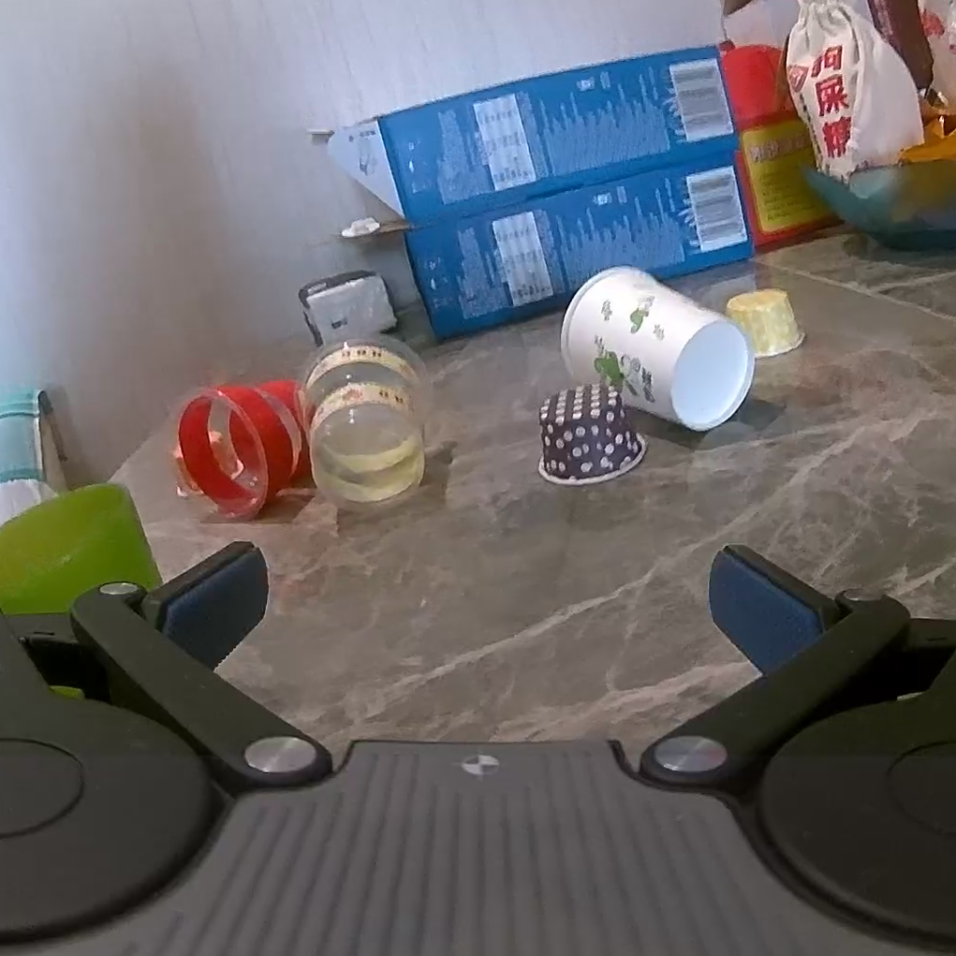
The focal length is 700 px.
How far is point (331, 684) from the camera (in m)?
0.207
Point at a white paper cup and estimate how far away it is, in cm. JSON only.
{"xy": [654, 345], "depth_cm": 29.8}
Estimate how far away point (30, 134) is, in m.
0.733
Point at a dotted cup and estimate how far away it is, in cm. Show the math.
Location: (590, 434)
Opposite edges: (540, 435), (643, 435)
Apparent size = 643 - 540 = 103 px
Actual size ≈ 4.6 cm
Depth = focal length × actual size / apparent size = 700 × 4.6 / 103 = 31.3 cm
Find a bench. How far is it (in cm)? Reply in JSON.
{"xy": [827, 509], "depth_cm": 22.0}
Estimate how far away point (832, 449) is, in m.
0.255
